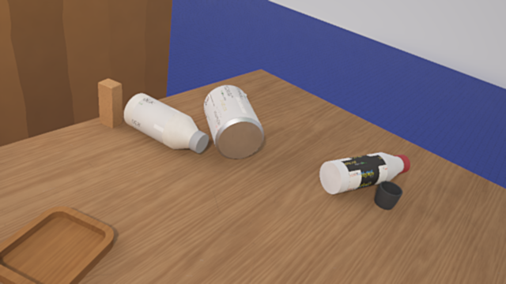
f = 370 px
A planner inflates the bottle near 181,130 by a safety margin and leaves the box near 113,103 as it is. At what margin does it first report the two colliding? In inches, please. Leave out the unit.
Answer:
0.6
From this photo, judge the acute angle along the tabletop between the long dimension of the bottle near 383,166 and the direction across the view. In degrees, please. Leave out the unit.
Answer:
27
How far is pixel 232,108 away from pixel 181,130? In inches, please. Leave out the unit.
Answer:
3.2
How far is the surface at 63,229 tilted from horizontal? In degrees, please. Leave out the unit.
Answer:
0
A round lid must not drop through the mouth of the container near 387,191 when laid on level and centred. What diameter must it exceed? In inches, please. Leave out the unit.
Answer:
1.1
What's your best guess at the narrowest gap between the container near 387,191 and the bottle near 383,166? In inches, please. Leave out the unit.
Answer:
0.3
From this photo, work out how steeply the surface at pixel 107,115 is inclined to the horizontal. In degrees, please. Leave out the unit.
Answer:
90
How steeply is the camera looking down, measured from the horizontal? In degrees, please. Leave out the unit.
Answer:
33
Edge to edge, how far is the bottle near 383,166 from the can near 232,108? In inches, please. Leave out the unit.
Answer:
3.7
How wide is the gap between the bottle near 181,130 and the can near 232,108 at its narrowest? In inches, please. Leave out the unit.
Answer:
0.3
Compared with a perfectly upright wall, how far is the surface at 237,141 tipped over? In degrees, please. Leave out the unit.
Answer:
0
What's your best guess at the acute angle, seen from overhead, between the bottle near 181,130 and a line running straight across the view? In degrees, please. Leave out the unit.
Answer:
31
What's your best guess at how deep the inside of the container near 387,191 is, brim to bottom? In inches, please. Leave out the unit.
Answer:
1.0
